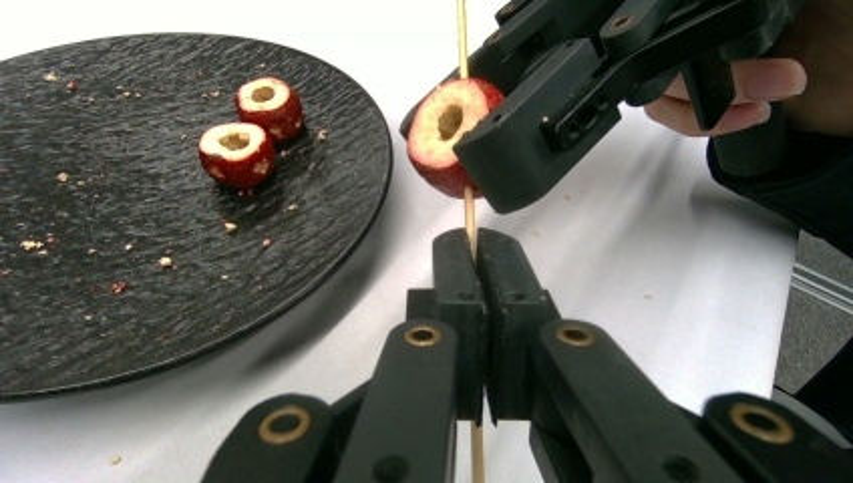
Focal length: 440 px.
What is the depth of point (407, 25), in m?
0.331
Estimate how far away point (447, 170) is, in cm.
9.9
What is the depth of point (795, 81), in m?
0.136
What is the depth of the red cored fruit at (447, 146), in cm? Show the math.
Actual size ~ 2.6 cm
Edges: (438, 189), (463, 79)
Apparent size = sqrt((463 - 438)**2 + (189 - 79)**2) = 113 px
Depth = focal length * actual size / apparent size = 440 * 2.6 / 113 = 10.1 cm
